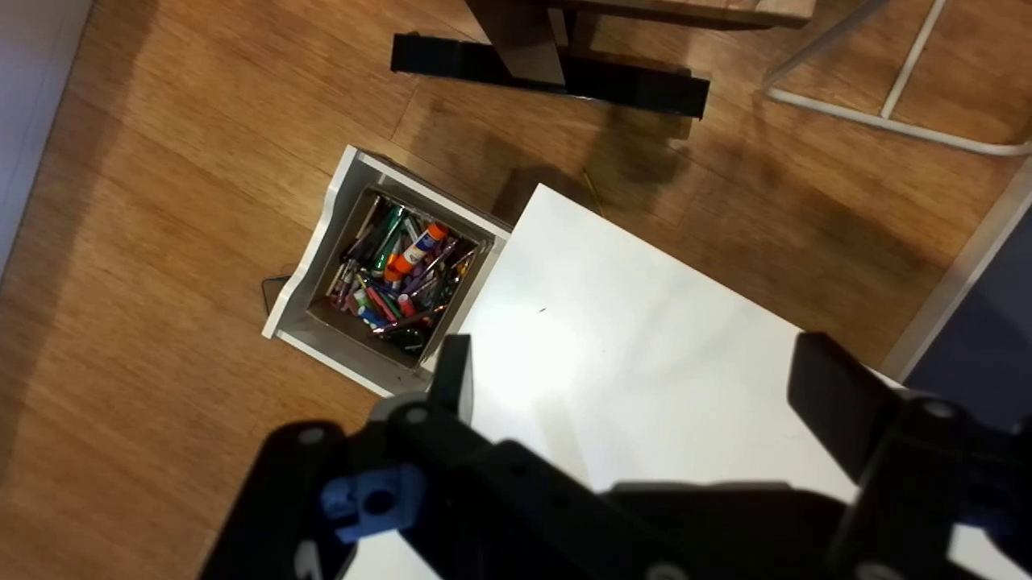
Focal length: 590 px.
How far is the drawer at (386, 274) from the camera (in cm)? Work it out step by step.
Actual span ≈ 32.3 cm
Opposite edges: (337, 371), (431, 186)
Apparent span = √((431 − 337)² + (371 − 186)²) = 208 px
Distance from the camera = focal length × actual span ÷ apparent span = 590 × 32.3 ÷ 208 = 91.6 cm
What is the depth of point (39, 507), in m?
1.59
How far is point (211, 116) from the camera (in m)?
1.41
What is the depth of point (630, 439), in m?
0.59
